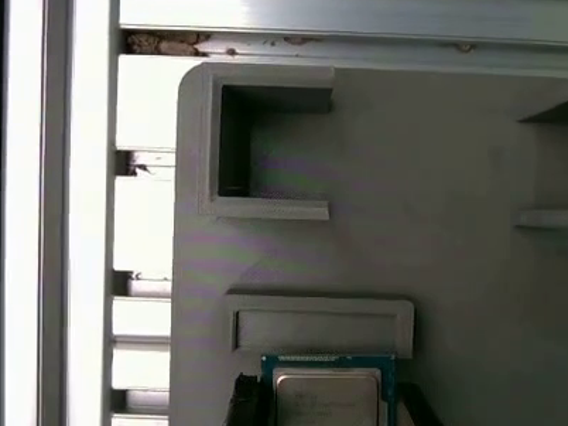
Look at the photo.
The distance from the camera to pixel (320,162) is 17.8 cm.
In camera coordinates, pixel (349,234) has a depth of 17.7 cm.
Measured from the camera, pixel (88,296) is 18.9 cm away.
Measured from the camera, pixel (239,278) is 17.8 cm away.
Pixel (75,347) lies at roughly 19.0 cm from the camera.
The distance separating pixel (75,347) and pixel (88,296) is roughly 1.8 cm.
